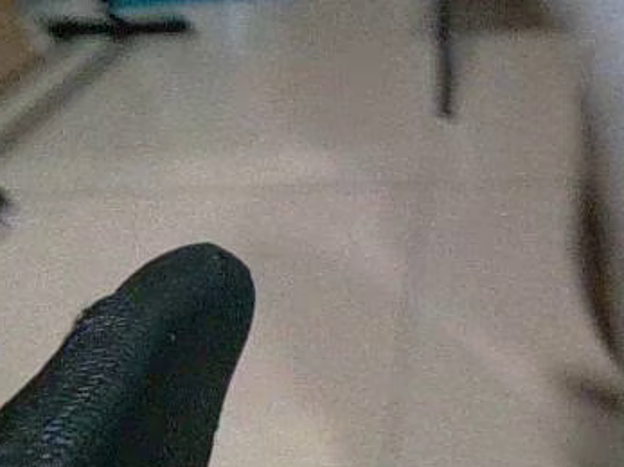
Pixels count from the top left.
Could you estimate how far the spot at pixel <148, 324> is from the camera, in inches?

2.9 in

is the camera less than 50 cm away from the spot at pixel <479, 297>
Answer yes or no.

no

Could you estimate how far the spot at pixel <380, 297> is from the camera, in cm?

86.9 cm

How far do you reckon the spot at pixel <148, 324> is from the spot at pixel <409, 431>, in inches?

27.1 in

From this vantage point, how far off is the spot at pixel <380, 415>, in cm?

74.7 cm

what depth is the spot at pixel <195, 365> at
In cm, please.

8.1 cm

